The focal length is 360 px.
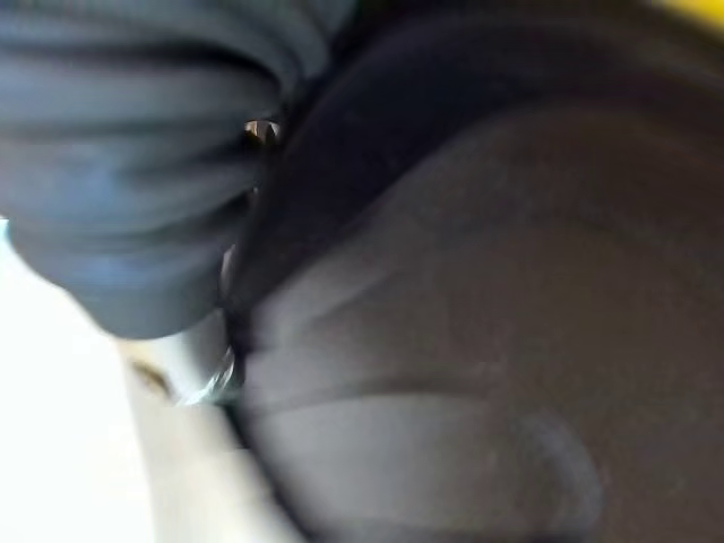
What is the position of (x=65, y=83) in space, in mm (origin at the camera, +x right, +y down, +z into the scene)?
(-63, -46, 80)

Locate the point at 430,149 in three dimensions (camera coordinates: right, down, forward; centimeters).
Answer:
(2.6, -4.2, 10.9)

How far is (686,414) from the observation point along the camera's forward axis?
3.32 inches

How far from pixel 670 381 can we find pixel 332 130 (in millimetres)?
116

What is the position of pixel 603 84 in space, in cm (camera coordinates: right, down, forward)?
(7.0, -5.5, 9.6)

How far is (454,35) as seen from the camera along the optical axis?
102 mm

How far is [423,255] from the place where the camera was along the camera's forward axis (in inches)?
4.35

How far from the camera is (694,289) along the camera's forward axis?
86 millimetres

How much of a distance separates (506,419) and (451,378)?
0.017 metres

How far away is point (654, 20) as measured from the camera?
0.284ft

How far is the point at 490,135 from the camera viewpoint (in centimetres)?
10.5

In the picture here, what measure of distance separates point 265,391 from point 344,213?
0.218 ft

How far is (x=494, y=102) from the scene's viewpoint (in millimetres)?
104

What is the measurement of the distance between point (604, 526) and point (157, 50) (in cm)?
15.8

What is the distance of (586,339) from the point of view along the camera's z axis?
9.4 centimetres

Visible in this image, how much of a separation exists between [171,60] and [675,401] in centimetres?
14.6

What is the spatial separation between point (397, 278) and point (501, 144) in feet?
0.161

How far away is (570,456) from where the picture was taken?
9.4 cm
